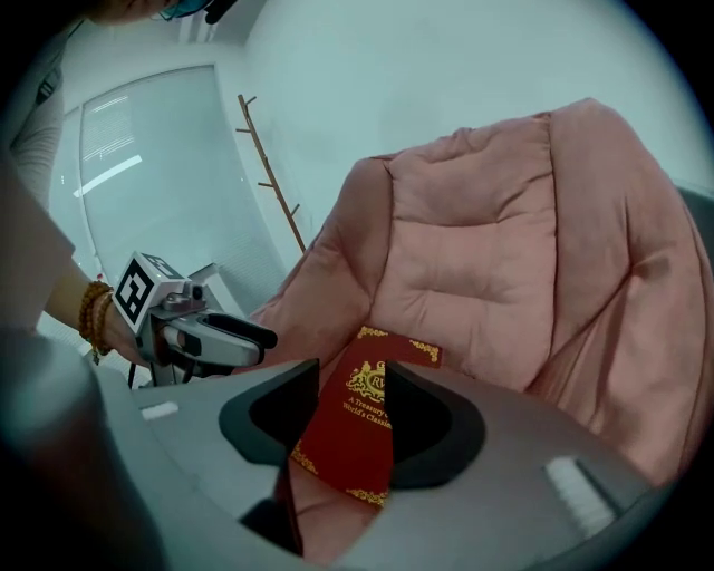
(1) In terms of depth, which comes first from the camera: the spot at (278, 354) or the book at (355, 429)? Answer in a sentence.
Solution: Of the spot at (278, 354) and the book at (355, 429), the camera is closer to the book at (355, 429).
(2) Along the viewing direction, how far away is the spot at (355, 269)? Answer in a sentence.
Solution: The distance from the camera to the spot at (355, 269) is 40.8cm.
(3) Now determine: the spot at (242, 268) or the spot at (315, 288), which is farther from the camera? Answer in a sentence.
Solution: As for the spot at (242, 268) and the spot at (315, 288), the farther away is the spot at (242, 268).
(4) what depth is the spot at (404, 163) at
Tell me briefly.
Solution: From the lens, the spot at (404, 163) is about 35.1cm away.
